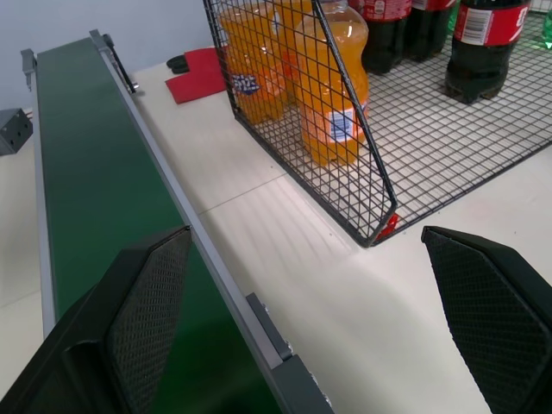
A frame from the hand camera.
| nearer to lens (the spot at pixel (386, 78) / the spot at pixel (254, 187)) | spot at pixel (254, 187) |
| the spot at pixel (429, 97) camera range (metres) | 0.409 |
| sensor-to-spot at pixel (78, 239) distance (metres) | 0.205 |
